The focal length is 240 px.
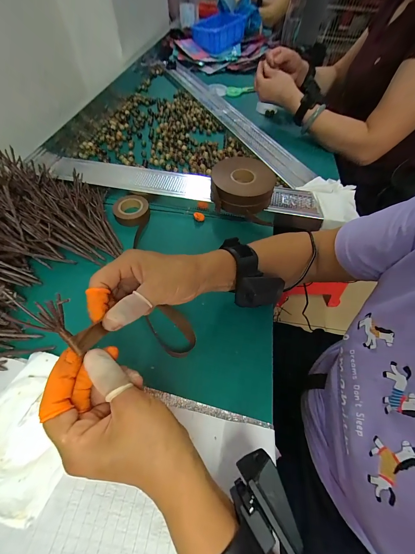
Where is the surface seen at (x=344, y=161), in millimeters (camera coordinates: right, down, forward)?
(326, -275, 572)

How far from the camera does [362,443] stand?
23.3 centimetres

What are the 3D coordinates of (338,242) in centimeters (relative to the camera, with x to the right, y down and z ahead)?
(16.8, -4.4, 30.8)

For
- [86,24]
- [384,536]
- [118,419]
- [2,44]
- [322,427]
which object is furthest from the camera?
[86,24]

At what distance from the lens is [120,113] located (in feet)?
2.128

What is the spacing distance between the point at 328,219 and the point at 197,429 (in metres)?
0.377

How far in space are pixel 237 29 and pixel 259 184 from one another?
861 mm

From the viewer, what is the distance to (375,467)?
21.2 cm

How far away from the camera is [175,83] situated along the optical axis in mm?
775

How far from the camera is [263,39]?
0.900 metres

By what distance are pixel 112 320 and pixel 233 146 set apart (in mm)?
521

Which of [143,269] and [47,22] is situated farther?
[47,22]

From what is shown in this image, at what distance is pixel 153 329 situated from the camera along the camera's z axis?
31.9cm

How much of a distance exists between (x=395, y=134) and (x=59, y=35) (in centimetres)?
82.8

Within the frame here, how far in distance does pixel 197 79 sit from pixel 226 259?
2.624 ft

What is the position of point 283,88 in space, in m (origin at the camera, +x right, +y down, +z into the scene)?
(0.176, -0.439, 0.559)

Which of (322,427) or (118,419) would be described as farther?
(322,427)

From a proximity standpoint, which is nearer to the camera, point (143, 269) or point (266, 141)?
point (143, 269)

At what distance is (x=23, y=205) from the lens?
356mm

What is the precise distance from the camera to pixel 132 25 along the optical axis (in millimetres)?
958

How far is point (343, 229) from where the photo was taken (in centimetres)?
31.5

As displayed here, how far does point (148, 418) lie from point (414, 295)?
0.258m

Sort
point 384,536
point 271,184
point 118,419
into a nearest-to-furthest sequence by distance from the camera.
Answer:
point 118,419 < point 384,536 < point 271,184
